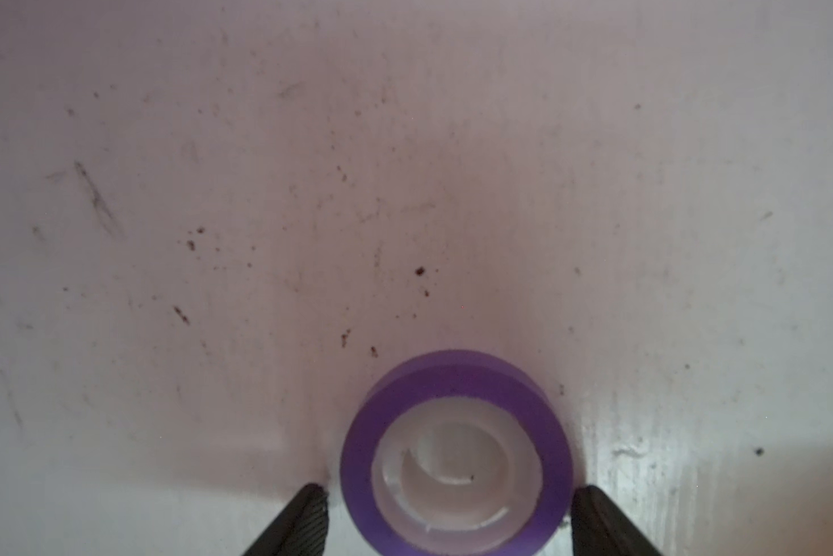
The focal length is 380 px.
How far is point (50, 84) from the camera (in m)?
0.081
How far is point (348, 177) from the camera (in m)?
0.083
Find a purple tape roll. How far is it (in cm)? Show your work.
Position in the image: (454, 372)
Opposite edges: (355, 522), (553, 413)
Size in pixels = √((553 - 355)² + (522 - 413)²) = 226 px
Real size ≈ 5.5 cm
Depth = focal length · real size / size in pixels = 380 · 5.5 / 226 = 9.2 cm
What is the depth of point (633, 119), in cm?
7.9
